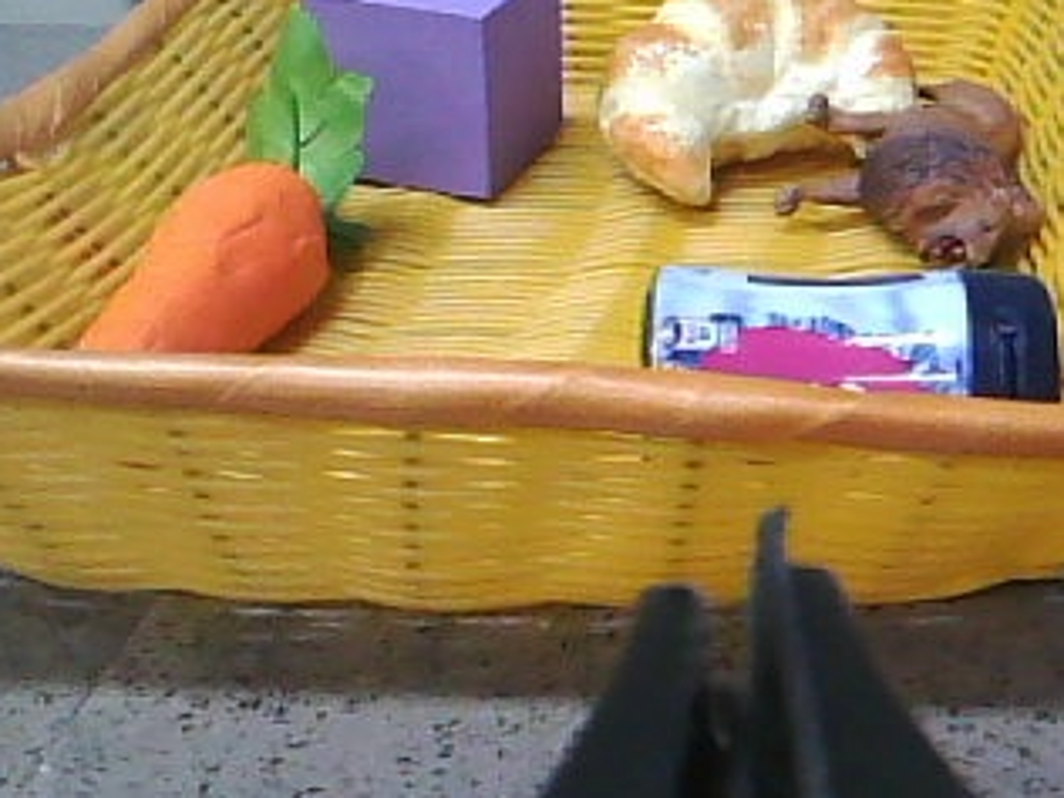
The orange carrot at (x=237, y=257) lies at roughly 390 millimetres from the camera.
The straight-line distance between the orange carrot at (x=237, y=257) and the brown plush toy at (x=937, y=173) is 186 millimetres.
